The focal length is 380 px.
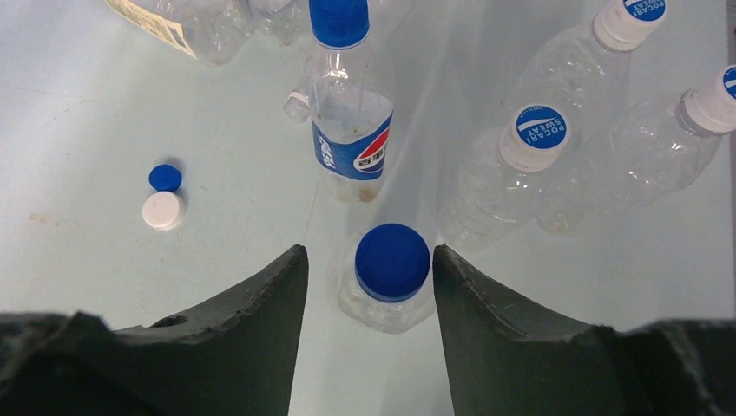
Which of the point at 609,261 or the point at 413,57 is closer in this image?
the point at 609,261

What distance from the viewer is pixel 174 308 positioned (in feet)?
1.188

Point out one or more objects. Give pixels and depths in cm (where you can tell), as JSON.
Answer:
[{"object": "upright clear bottle", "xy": [382, 312]}, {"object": "loose blue cap", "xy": [165, 178], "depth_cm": 39.4}, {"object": "white cap", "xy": [163, 210], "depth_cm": 38.3}, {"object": "pale table", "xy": [104, 113], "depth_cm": 42.8}, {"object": "capped Pepsi bottle", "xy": [351, 130], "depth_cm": 25.1}]

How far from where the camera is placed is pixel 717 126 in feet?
0.673

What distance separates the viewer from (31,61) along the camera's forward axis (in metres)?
0.449

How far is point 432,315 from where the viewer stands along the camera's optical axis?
362 mm

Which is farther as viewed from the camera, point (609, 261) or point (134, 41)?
point (134, 41)

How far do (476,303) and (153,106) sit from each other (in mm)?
465

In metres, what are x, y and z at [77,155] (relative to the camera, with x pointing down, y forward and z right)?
(-0.059, 0.412, -0.327)

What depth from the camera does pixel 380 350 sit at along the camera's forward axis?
35.1cm

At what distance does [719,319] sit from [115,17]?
2.494 feet

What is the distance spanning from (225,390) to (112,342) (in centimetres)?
3.1

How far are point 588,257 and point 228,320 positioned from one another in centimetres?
39.2

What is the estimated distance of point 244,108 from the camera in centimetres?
43.0

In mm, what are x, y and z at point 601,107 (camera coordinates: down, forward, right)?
(-73, 265, 165)

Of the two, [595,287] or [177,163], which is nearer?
[595,287]

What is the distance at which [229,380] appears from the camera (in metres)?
0.070

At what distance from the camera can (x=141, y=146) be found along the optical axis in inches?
16.36
